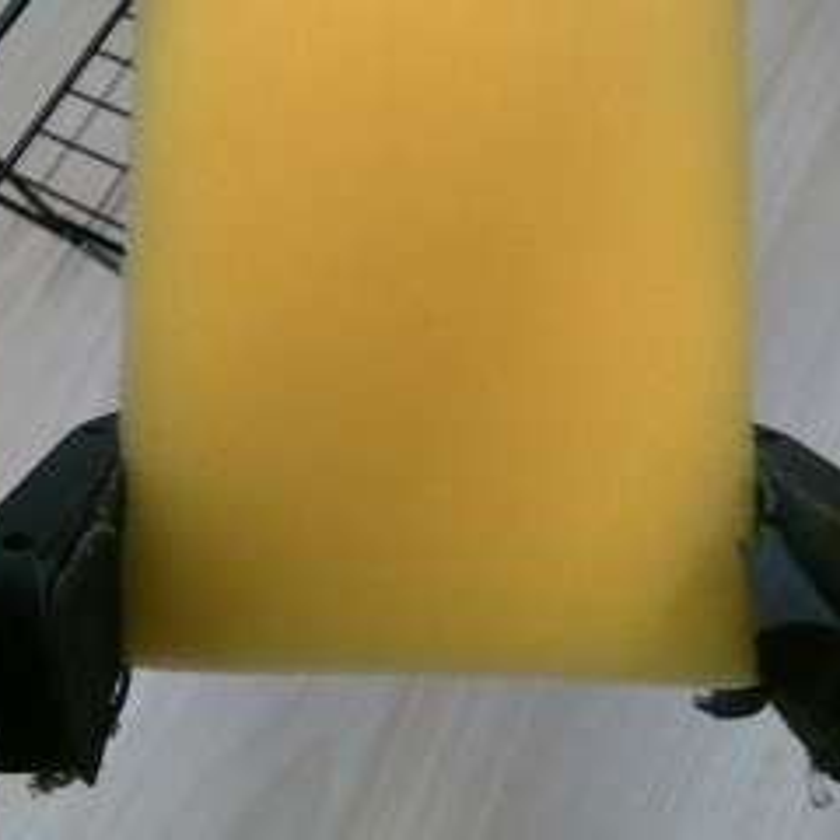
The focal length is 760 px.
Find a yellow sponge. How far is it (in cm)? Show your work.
Location: (439, 393)
Opposite edges: (127, 341), (747, 341)
Size in pixels = 747 - 127 = 620 px
Actual size ≈ 6.8 cm
Depth = focal length × actual size / size in pixels = 760 × 6.8 / 620 = 8.3 cm
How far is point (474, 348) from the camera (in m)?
0.081
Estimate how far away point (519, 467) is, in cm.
8.0
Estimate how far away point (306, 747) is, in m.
0.221
